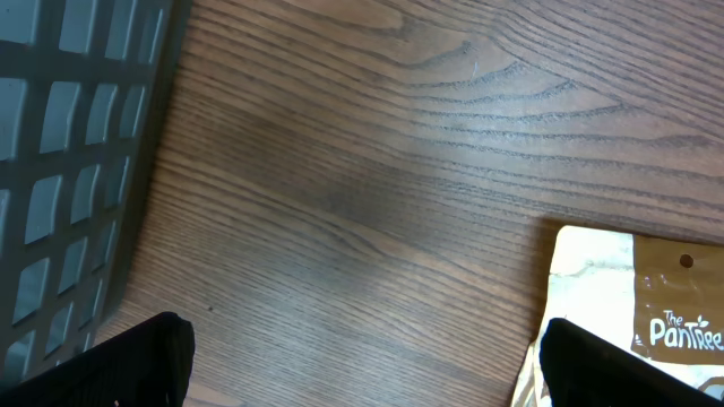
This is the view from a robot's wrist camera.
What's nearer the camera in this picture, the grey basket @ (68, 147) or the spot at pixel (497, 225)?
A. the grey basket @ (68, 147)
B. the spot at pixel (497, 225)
A
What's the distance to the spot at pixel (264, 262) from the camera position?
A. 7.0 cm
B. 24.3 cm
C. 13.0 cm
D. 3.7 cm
B
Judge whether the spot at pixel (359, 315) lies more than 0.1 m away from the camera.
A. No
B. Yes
B
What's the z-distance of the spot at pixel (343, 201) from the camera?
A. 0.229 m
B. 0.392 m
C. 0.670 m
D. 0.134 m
A
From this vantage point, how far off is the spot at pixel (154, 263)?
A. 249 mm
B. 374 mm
A
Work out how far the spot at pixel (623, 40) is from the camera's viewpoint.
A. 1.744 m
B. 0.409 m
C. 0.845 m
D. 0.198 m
D
